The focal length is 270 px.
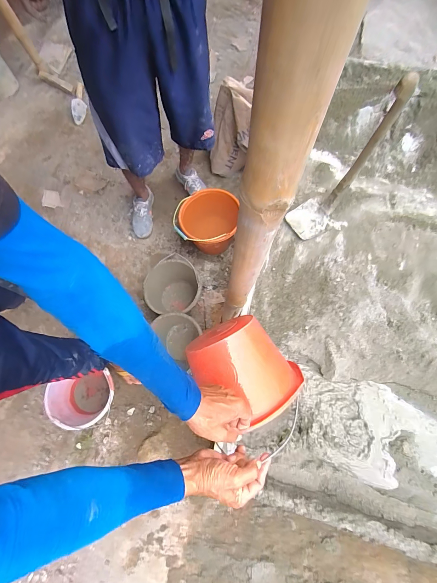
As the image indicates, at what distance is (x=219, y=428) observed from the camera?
38.9 cm

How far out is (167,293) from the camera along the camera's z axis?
1.266m

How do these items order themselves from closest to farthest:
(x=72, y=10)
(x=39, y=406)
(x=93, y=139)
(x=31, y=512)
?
(x=31, y=512) → (x=72, y=10) → (x=39, y=406) → (x=93, y=139)

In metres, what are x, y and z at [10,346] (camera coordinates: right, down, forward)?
(-0.419, 0.111, 0.552)

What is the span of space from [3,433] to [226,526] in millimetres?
947

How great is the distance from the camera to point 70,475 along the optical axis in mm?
342

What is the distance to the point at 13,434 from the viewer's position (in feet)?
3.591

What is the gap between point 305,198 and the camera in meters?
1.358

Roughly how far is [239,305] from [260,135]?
1.778ft

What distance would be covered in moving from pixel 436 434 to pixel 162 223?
1485 mm

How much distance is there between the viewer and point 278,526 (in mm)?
1010

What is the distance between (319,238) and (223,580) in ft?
4.488

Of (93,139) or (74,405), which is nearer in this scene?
(74,405)

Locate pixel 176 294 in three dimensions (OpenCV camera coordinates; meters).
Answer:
(-0.194, 0.012, 1.255)

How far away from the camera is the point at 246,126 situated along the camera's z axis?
1.143 metres

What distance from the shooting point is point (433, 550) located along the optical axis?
2.645ft

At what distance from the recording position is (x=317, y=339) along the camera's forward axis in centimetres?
101.0

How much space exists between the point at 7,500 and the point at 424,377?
1220 mm

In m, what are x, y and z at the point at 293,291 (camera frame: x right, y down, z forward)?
(0.306, 0.001, 1.116)

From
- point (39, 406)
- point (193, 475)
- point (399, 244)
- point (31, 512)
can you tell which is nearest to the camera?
point (31, 512)

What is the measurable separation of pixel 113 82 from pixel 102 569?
1574mm

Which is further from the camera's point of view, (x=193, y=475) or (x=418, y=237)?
(x=418, y=237)

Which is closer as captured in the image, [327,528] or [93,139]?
[327,528]
